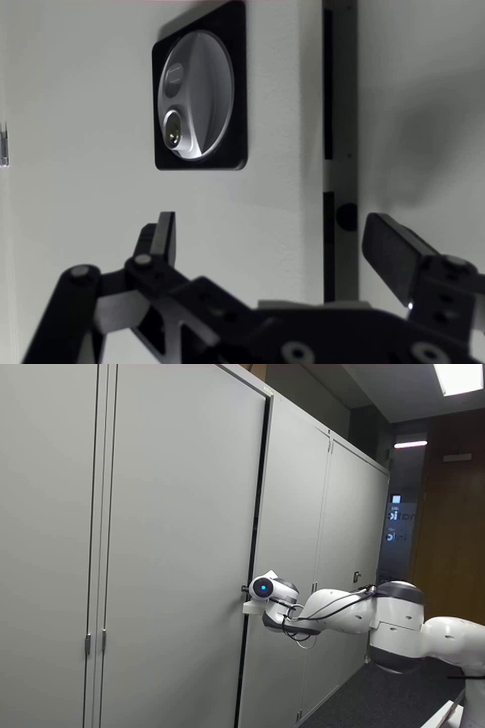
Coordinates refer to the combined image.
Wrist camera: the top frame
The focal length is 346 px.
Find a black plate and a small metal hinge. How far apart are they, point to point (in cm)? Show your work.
Black plate: at (238, 91), depth ≈ 19.1 cm
Small metal hinge: at (2, 146), depth ≈ 65.7 cm
Offset across the image ≈ 39.7 cm
Depth offset = 65.7 - 19.1 = 46.6 cm
Distance = √(offset across the image² + depth offset²) = √(39.7² + 46.6²) = 61.2 cm
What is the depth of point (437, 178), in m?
0.155
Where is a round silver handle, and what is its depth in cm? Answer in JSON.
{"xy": [210, 86], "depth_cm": 20.0}
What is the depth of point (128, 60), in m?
0.297
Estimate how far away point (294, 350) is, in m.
0.075
